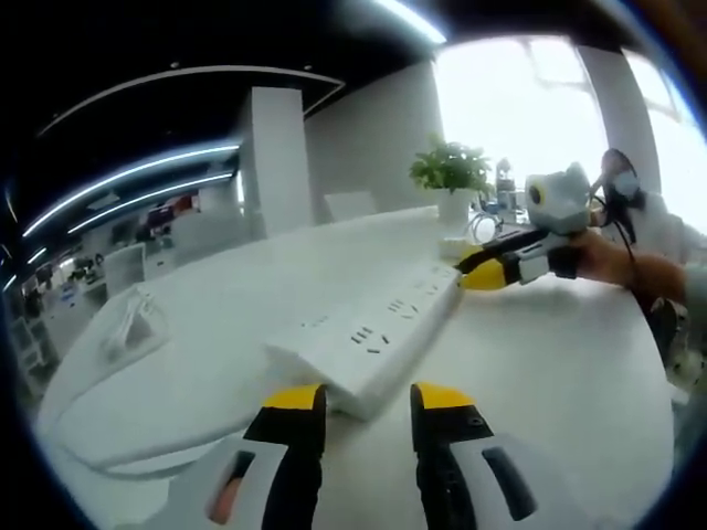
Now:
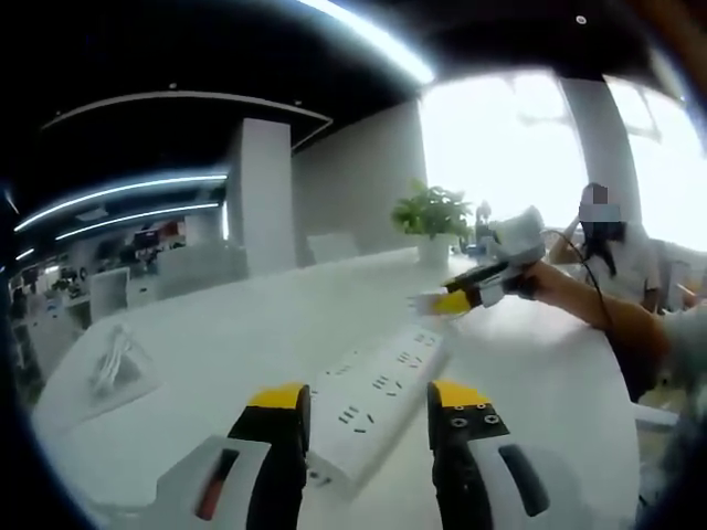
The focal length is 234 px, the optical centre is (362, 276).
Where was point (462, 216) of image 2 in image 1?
[481, 171]
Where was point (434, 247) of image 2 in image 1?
[454, 202]
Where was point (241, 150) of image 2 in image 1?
[251, 119]
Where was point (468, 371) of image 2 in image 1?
[495, 314]
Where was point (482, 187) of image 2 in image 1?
[498, 146]
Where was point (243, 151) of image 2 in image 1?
[254, 120]
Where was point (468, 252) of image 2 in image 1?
[489, 209]
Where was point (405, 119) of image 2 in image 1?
[420, 80]
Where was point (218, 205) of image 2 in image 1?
[232, 175]
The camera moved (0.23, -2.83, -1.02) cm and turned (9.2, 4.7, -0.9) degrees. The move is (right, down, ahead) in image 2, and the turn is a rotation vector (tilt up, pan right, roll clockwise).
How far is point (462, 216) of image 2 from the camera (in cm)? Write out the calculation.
In image 1: (481, 171)
Lens distortion: too large to triangulate
Depth by eye ≈ 88.5 cm
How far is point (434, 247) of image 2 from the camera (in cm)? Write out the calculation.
In image 1: (454, 202)
Lens distortion: too large to triangulate
Depth by eye ≈ 89.0 cm
